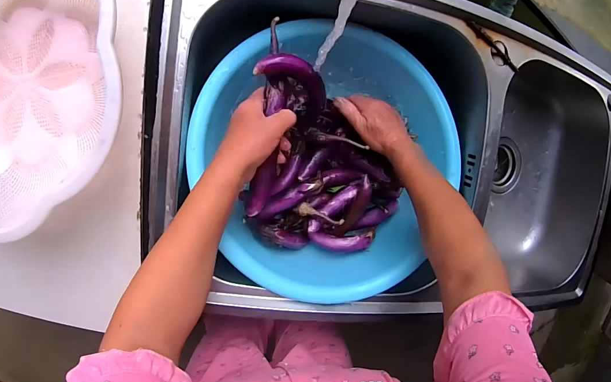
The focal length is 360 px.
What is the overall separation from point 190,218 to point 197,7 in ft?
0.76

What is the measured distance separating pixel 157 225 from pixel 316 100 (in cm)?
24.0

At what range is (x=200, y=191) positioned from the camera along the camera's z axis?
326 mm

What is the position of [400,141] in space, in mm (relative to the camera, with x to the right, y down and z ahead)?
(124, -62, 445)

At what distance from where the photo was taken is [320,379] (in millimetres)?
277

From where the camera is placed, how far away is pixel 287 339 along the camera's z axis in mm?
592

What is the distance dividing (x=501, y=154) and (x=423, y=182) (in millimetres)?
382

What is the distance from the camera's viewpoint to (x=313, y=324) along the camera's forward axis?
606mm

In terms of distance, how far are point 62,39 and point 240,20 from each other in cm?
21.7

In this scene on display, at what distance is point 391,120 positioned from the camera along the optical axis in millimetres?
472

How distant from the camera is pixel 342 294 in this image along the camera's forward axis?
44.7cm

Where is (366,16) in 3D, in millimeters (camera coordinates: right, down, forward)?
(97, -240, 453)

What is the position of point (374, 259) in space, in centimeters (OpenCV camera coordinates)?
(10.1, 9.7, 49.9)

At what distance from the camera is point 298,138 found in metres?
0.49

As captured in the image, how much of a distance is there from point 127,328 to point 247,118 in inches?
9.48

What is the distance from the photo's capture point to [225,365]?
1.622ft

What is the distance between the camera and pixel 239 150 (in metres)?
0.35

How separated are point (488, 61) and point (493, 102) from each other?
0.05m
